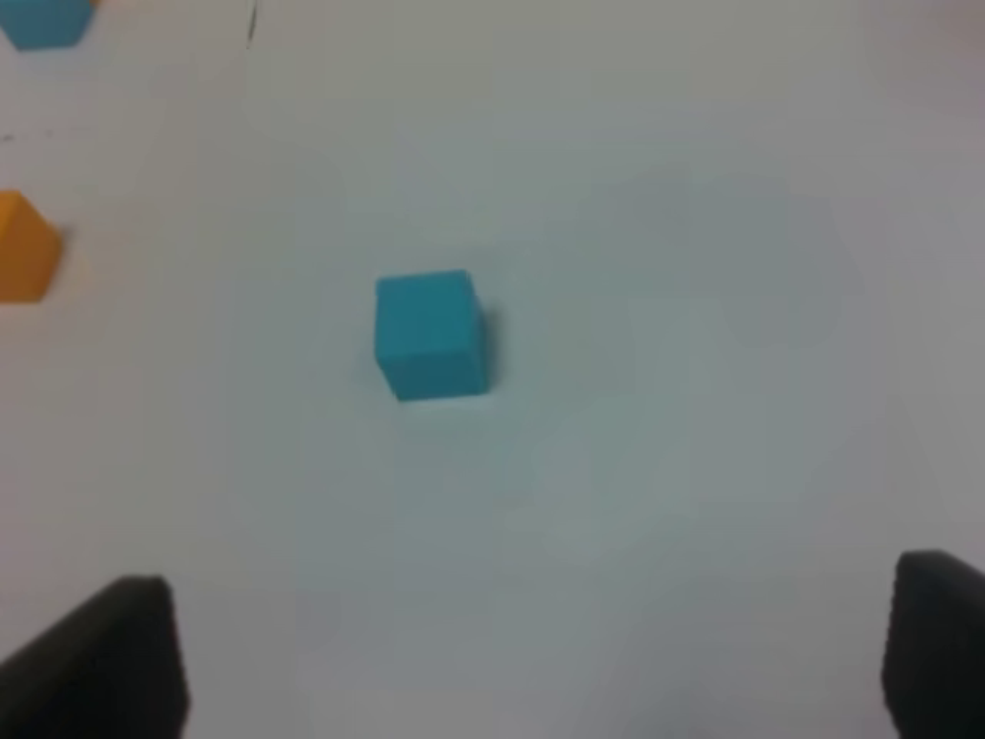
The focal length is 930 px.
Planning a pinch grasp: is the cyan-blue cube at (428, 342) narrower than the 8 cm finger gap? Yes.
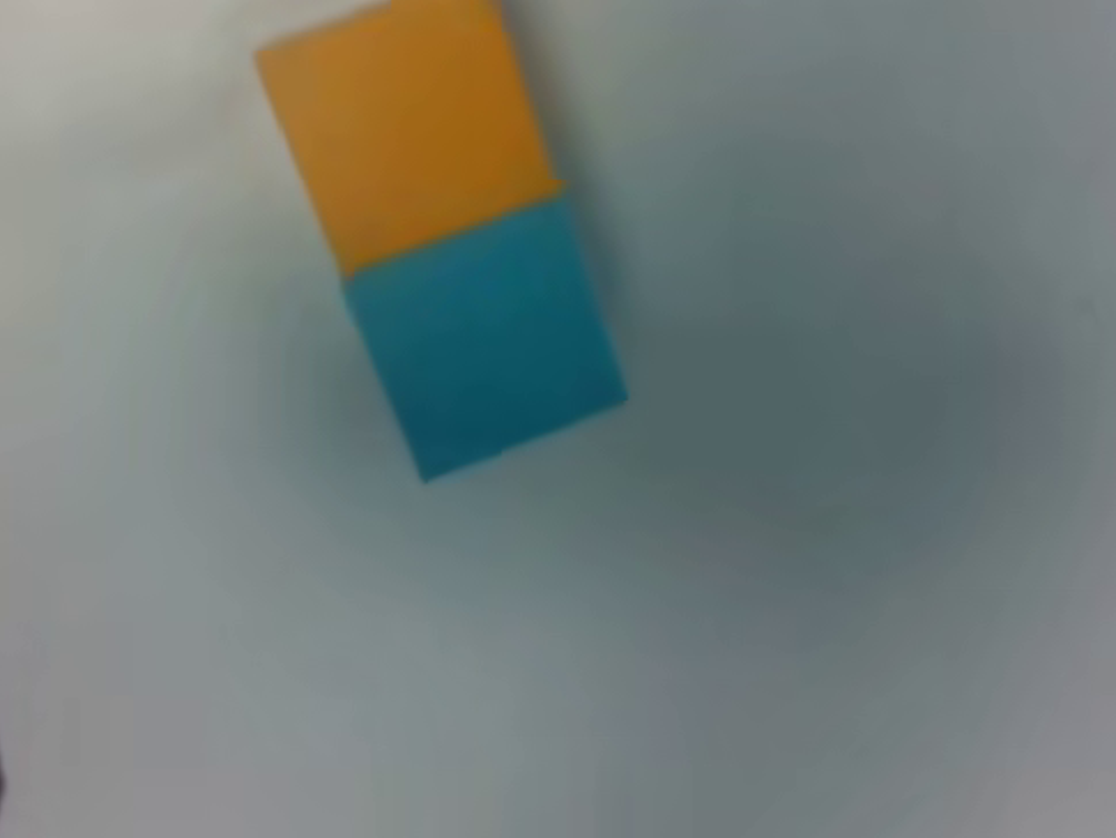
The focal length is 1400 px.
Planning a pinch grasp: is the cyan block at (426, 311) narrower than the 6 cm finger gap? Yes.
